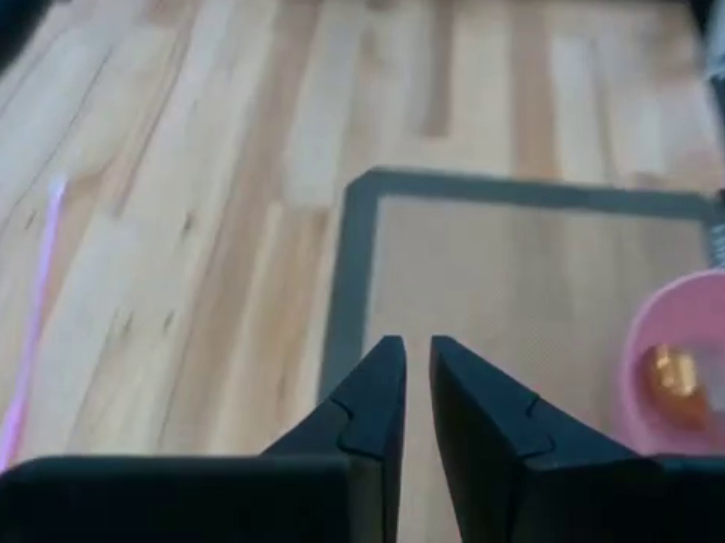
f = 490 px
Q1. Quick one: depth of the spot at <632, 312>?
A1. 13.2 inches

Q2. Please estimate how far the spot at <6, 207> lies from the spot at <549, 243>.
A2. 16.3 inches

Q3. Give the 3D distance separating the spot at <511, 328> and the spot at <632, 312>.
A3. 3.4 inches

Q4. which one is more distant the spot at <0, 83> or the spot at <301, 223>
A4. The spot at <0, 83>

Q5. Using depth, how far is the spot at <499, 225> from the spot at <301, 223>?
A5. 5.9 inches

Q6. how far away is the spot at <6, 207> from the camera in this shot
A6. 14.9 inches

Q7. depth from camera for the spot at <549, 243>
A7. 14.3 inches

